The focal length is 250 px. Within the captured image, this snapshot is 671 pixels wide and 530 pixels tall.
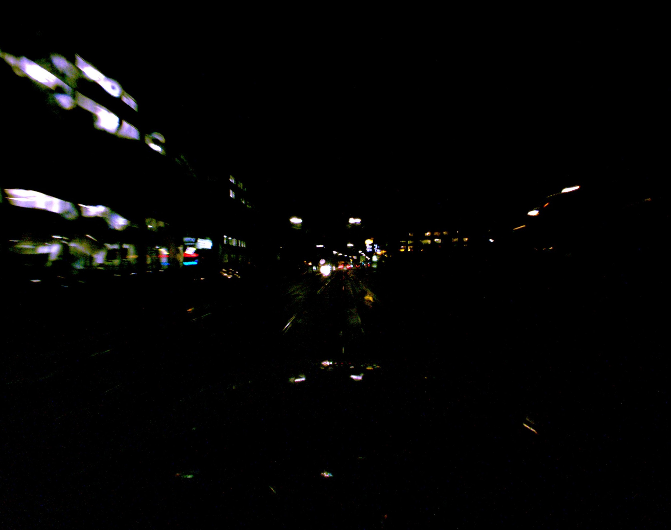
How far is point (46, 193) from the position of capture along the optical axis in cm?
1822

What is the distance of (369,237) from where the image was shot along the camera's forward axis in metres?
60.7

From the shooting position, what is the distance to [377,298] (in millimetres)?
11728

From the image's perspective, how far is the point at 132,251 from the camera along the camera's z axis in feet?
86.5

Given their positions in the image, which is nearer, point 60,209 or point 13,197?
point 13,197

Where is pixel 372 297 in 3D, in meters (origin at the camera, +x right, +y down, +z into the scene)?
(1.59, 1.64, 12.27)

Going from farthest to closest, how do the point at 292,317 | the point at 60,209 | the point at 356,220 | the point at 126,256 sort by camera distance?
the point at 356,220 → the point at 126,256 → the point at 60,209 → the point at 292,317

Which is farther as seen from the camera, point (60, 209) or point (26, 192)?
point (60, 209)

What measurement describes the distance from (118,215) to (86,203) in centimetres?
324

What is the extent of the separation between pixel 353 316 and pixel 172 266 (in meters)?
32.1

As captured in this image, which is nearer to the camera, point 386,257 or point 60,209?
point 60,209

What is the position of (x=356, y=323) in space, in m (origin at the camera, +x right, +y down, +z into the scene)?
(0.45, 1.63, 6.97)

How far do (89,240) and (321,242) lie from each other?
76.8 ft

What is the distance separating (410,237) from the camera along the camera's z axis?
31067mm

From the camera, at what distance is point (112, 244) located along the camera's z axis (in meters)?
23.4

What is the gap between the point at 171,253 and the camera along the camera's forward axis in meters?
31.4

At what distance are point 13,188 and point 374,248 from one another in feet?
195

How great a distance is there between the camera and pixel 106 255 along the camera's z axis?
22876 millimetres

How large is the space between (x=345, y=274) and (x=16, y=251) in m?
43.1

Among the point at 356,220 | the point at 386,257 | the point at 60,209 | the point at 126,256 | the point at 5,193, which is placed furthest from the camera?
the point at 386,257

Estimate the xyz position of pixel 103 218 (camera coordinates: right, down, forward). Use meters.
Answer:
(-25.01, -4.75, 26.55)

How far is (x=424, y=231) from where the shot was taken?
29.6 m

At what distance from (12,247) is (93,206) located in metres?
6.44
